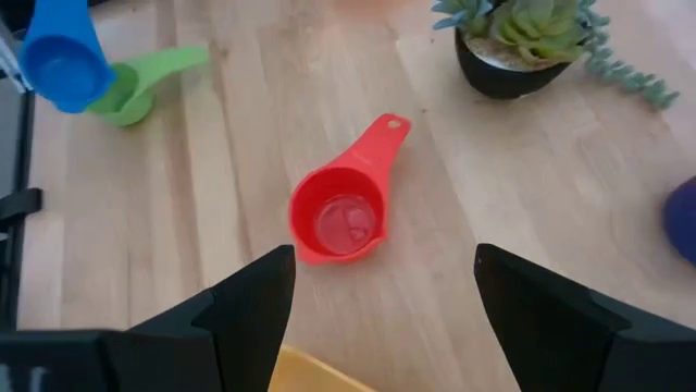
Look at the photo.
- How far apart are the jaw tips and the blue cup at x=66, y=70 in metres? Answer in JSON.
- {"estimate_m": 0.351}
- Should the TCP slide left or right to align with the plant at x=551, y=28? Answer in JSON.
- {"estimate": "right"}
- How big a vertical shift, in the end effector's frame, aims the gripper at the plant at x=551, y=28 in metres? Answer in JSON. Use signs: + is up.
- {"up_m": 0.082}
- How far is it, along the gripper's heading, from the fingertips to the plant at x=551, y=28 in metres? Answer in JSON.
- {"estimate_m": 0.186}
